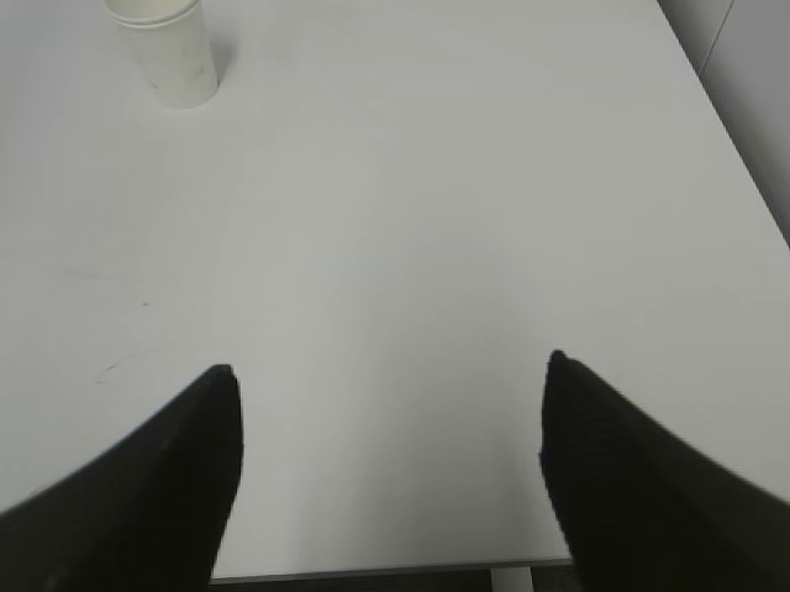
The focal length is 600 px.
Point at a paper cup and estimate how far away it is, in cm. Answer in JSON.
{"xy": [166, 49], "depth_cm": 45.8}
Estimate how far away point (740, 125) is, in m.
0.503
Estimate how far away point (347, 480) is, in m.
0.328
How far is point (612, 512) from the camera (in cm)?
9.2
